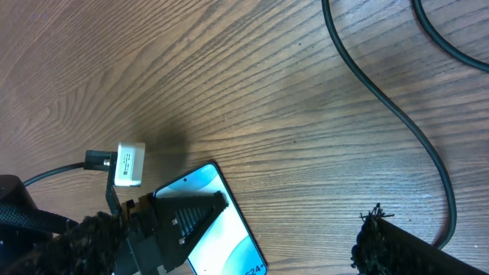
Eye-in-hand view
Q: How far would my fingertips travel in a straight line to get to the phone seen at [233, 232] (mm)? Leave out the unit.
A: 214
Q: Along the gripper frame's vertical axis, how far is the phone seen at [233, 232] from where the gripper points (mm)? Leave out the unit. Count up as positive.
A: -154
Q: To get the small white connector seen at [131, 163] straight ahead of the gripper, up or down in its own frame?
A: down
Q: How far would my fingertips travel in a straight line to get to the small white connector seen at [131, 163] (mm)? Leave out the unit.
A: 164
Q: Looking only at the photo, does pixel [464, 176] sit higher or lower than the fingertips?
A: higher
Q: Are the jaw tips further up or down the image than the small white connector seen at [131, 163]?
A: down
